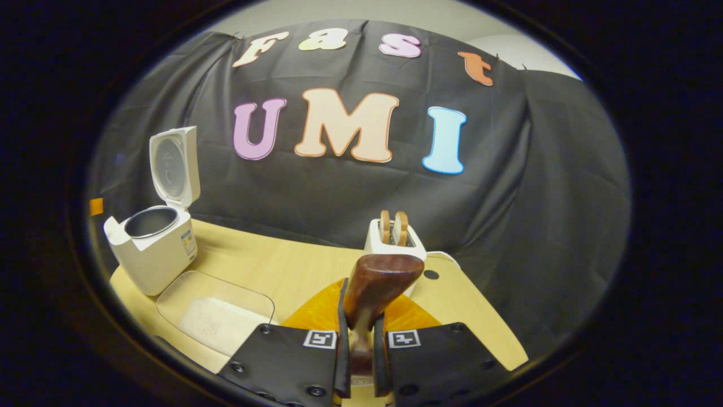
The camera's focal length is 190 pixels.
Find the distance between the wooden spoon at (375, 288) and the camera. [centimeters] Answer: I'd estimate 6.7 centimeters.
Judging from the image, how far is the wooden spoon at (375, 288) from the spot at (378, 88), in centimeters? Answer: Somewhere around 74.5 centimeters.
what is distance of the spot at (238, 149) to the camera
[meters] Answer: It's 0.598 meters away.
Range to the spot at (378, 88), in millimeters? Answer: Approximately 549 millimeters.
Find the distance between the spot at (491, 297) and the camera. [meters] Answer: I'd estimate 0.615 meters.
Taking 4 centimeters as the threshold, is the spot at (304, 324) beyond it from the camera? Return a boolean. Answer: true
